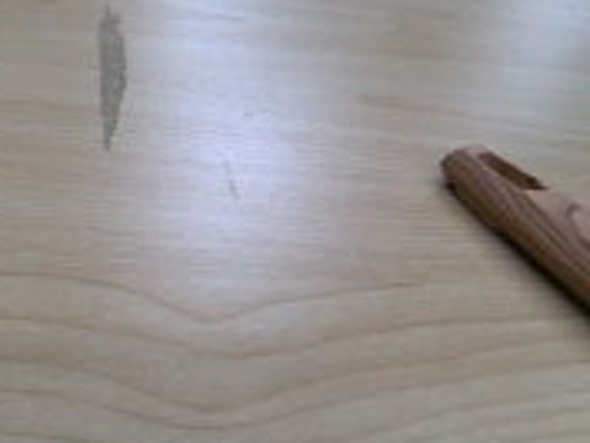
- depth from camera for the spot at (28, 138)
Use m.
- 0.200 meters or so.
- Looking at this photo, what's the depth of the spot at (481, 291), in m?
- It's roughly 0.198 meters from the lens.
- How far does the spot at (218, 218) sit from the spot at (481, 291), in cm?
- Looks like 7.1 centimeters.
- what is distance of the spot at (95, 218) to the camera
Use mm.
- Its depth is about 181 millimeters.
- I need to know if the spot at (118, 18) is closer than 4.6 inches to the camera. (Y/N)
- N.
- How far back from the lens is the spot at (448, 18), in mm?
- 339 millimeters, roughly.
